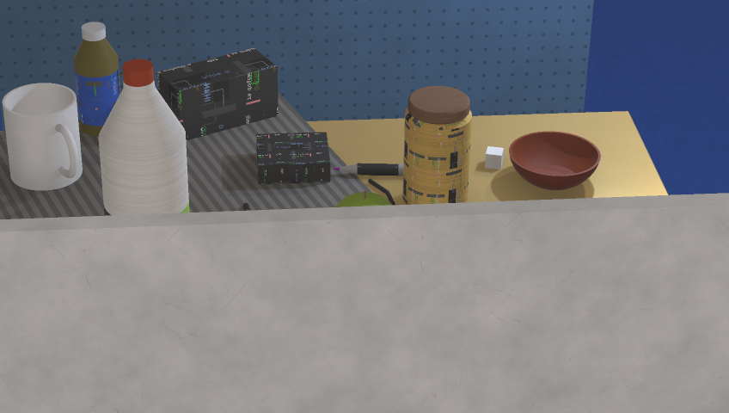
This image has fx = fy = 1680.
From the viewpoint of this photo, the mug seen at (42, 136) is 2.0 m away.
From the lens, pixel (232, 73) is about 2.2 m away.
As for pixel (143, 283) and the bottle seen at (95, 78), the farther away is the bottle seen at (95, 78).
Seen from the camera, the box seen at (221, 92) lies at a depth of 2.2 m.
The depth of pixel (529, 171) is 2.0 m.
